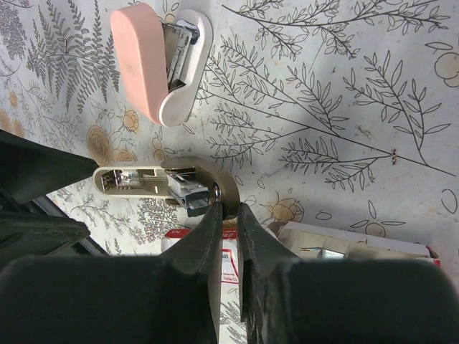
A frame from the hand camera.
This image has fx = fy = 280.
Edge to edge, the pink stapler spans 0.047 metres.
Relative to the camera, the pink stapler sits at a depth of 0.140 metres.
